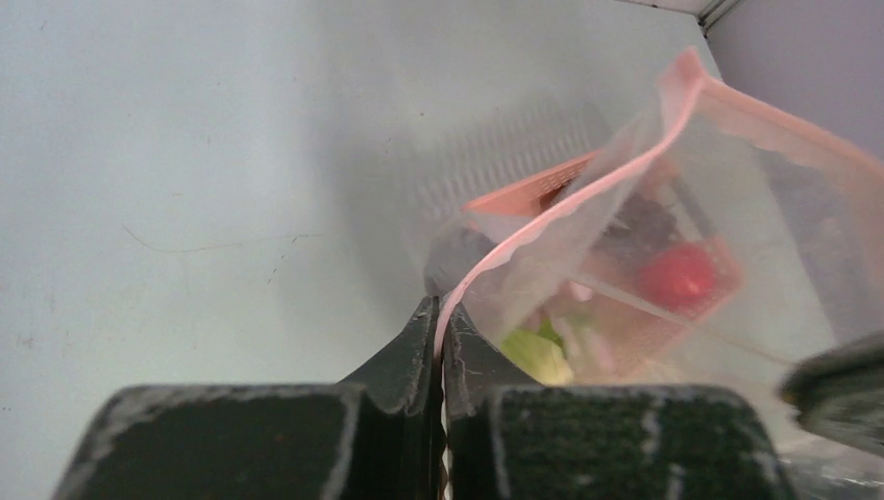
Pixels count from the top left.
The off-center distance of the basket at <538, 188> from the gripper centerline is 10.0 centimetres to the right.
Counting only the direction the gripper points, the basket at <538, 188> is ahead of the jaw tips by 27.4 centimetres.
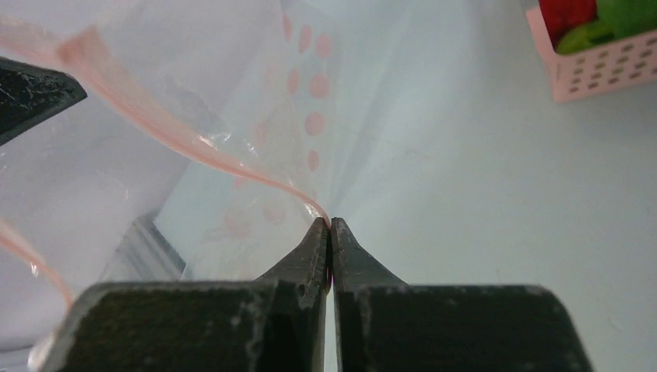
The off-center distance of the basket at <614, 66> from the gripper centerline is 24.0 centimetres to the right.
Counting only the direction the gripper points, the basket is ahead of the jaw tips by 17.5 centimetres.
